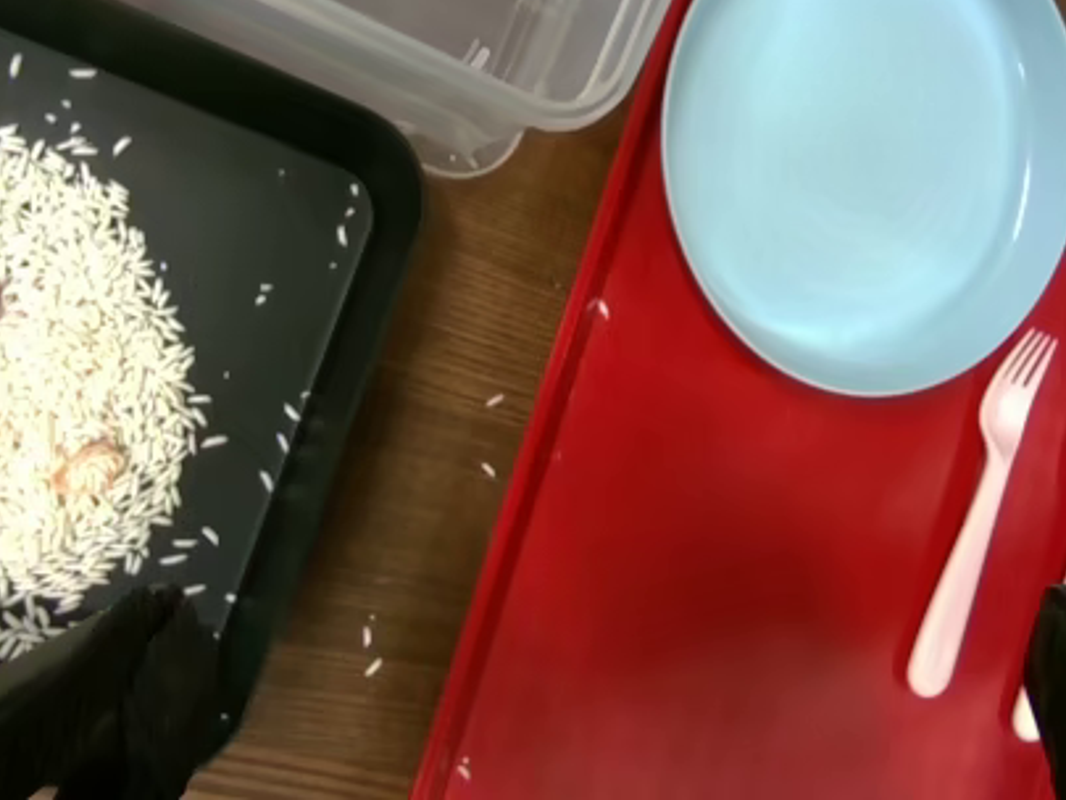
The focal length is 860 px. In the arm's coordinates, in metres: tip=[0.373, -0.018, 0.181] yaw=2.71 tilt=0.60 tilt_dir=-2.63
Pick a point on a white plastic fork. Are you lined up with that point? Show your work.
White plastic fork: pixel (1014, 388)
Where the gripper would land if lowered vertically: (396, 440)
Error right in the image: about 0.255 m
Error up in the image: about 0.013 m
Image right, in the arm's axes = (cos(yaw), sin(yaw)) = (cos(2.71), sin(2.71)) = (-0.908, 0.418)
Image up, in the arm's axes = (-sin(yaw), cos(yaw)) = (-0.418, -0.908)
Move = error right * image right + error up * image up = 0.255 * (-0.908, 0.418) + 0.013 * (-0.418, -0.908) = (-0.237, 0.095) m
New position = tip + move = (0.373, -0.018) + (-0.237, 0.095) = (0.136, 0.077) m
Length of the move = sqrt((-0.237)^2 + 0.095^2) = 0.255 m
Lined up (within 0.02 m)? 0.255 >= 0.02, so no
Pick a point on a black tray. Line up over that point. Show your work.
Black tray: pixel (264, 164)
Where the gripper would land if lowered vertically: (396, 440)
Error right in the image: about -0.040 m
Error up in the image: about 0.085 m
Image right, in the arm's axes = (cos(yaw), sin(yaw)) = (cos(2.71), sin(2.71)) = (-0.908, 0.418)
Image up, in the arm's axes = (-sin(yaw), cos(yaw)) = (-0.418, -0.908)
Move = error right * image right + error up * image up = -0.040 * (-0.908, 0.418) + 0.085 * (-0.418, -0.908) = (0.001, -0.094) m
New position = tip + move = (0.373, -0.018) + (0.001, -0.094) = (0.374, -0.112) m
Length of the move = sqrt(0.001^2 + (-0.094)^2) = 0.094 m
Lined up to begin with (within 0.02 m)? 0.094 >= 0.02, so no
